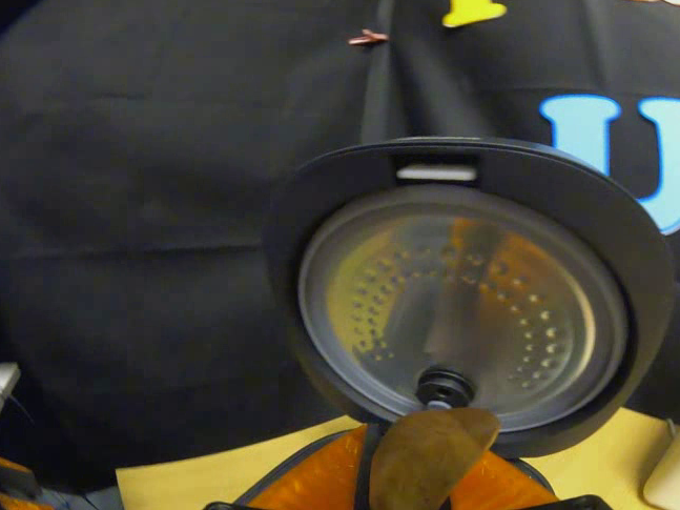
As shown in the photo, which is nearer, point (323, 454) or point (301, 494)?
point (301, 494)

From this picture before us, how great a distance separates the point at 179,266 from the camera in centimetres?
77.4

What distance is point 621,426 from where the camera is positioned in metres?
0.33

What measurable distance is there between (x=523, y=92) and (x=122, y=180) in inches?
37.06

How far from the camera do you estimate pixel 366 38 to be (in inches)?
33.57

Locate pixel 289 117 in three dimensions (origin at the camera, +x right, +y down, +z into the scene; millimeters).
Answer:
(-156, -438, 868)

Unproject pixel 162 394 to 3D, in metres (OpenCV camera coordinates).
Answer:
(-0.510, 0.413, 0.754)

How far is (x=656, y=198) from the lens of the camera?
40.0 cm

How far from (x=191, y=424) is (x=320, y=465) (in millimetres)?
962

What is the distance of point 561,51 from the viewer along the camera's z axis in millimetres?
473

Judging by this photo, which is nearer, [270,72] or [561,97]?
[561,97]

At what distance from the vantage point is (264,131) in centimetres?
83.9

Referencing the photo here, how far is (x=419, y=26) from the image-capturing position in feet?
2.42

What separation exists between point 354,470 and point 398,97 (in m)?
0.98

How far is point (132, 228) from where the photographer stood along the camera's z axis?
0.70m

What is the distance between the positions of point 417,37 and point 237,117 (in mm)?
560

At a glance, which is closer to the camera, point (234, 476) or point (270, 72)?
point (234, 476)
